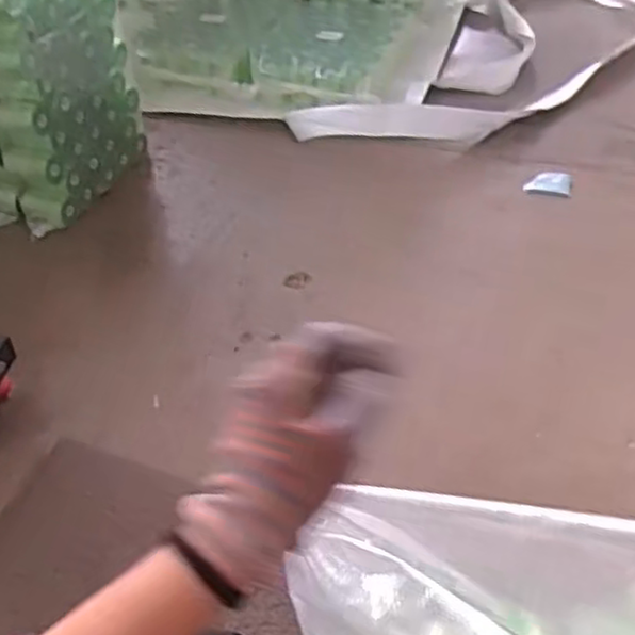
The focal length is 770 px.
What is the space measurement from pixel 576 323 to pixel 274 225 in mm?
659

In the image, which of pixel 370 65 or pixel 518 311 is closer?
pixel 518 311

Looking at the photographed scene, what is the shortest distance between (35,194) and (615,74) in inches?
62.63

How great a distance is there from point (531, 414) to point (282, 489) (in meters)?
0.978

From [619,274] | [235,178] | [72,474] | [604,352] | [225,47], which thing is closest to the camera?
[72,474]

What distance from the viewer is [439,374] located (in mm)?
1349

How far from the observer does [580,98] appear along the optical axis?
6.754ft

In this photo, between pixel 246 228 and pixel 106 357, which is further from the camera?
pixel 246 228

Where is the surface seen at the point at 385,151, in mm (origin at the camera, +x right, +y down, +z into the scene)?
(164, -403, 1873)

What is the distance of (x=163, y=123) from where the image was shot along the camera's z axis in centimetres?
204.9

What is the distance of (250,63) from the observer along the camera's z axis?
2.089 m

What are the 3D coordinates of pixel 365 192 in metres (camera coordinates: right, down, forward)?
(0.110, -0.285, 1.752)

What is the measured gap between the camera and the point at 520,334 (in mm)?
1511

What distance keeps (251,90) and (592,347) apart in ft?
3.814

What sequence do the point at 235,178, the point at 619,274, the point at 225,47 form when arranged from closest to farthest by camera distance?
the point at 619,274 < the point at 235,178 < the point at 225,47

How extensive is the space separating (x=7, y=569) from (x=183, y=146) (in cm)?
117.8

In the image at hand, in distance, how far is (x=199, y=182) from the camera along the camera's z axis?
1848mm

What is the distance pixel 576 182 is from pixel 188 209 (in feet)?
2.925

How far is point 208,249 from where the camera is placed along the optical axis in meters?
1.652

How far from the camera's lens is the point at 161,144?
198.3 centimetres

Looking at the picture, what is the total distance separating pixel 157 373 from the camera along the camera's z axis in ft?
4.648

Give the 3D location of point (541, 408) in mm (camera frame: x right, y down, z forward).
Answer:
(361, 146, 1261)

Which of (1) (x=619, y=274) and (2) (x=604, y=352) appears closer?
(2) (x=604, y=352)
